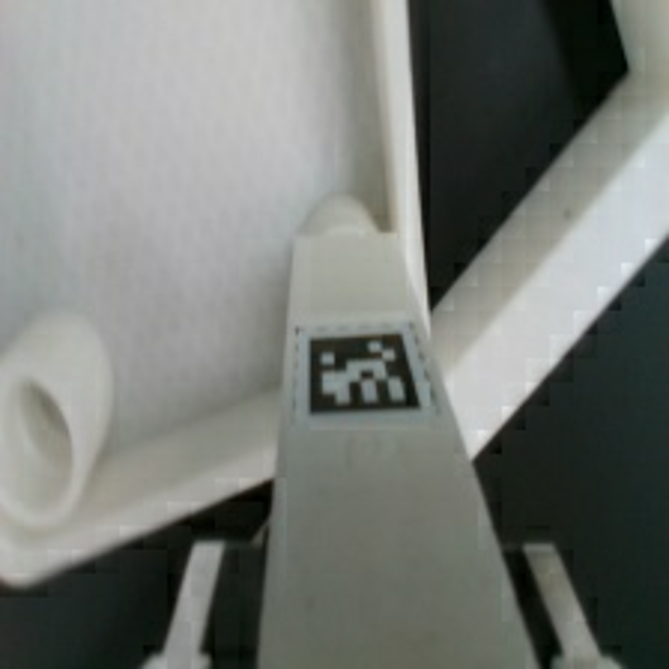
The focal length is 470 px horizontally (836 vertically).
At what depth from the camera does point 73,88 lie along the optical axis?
153 mm

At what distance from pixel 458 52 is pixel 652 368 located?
110 millimetres

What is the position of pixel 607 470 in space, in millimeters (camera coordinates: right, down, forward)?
(113, 33, 200)

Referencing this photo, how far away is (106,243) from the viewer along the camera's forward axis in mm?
164

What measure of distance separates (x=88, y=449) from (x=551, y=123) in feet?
0.57

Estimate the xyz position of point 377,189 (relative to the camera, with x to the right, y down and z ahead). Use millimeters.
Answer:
(14, -28, 167)

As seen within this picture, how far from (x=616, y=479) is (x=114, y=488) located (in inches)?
7.93

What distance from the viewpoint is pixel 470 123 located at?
6.57 inches

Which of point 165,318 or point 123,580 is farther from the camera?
point 123,580

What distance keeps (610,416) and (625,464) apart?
16 mm

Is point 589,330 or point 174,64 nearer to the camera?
point 174,64

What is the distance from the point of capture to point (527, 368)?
0.15 m

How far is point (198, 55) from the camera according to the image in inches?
6.06

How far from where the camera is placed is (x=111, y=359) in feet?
0.57

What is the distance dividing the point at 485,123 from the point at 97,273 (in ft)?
0.46

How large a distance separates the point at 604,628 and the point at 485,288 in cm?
12.3

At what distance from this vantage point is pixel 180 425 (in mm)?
180

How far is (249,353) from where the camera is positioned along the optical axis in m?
0.18

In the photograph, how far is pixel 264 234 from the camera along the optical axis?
0.17 m

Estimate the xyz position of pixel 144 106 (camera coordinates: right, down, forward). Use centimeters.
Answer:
(-6.4, -4.1, 15.6)

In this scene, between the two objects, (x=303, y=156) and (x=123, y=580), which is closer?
(x=303, y=156)
